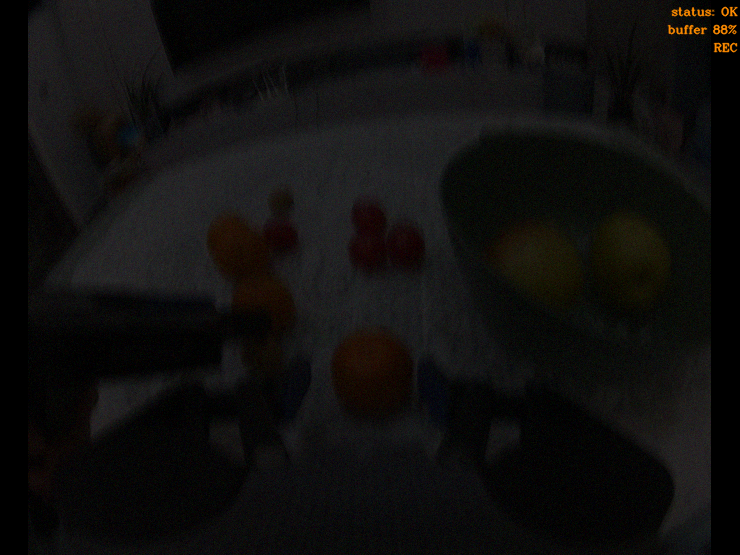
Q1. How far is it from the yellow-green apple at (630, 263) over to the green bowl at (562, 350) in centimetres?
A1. 9.3 centimeters

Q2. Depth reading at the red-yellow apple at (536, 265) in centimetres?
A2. 14.7 centimeters

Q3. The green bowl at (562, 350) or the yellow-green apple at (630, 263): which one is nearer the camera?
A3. the green bowl

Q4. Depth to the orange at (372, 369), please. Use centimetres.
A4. 15.0 centimeters

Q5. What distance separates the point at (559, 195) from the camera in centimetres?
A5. 21.9 centimeters

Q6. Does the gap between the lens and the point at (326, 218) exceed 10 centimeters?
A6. yes

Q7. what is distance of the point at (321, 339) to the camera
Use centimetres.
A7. 21.1 centimeters

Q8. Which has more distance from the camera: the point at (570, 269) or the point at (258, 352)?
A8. the point at (258, 352)

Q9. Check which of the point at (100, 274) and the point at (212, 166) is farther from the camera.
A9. the point at (212, 166)

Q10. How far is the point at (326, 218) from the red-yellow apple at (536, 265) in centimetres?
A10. 21.1 centimeters

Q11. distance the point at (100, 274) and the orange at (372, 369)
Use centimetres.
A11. 44.5 centimeters

